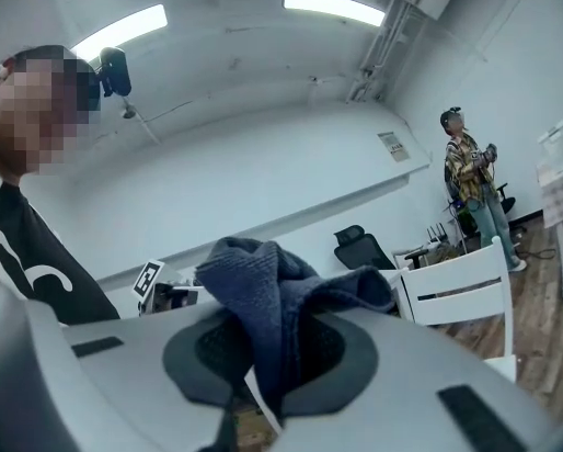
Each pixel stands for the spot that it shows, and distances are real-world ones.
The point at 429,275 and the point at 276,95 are 2.47 m apart.
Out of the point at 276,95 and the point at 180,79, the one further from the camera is the point at 276,95.
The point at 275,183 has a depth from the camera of 1.78 m.
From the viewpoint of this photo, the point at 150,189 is 1.59 m away.
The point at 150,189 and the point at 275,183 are 1.45 m apart.
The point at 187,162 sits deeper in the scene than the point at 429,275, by 1.27 m.
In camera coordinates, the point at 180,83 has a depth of 1.34 m.
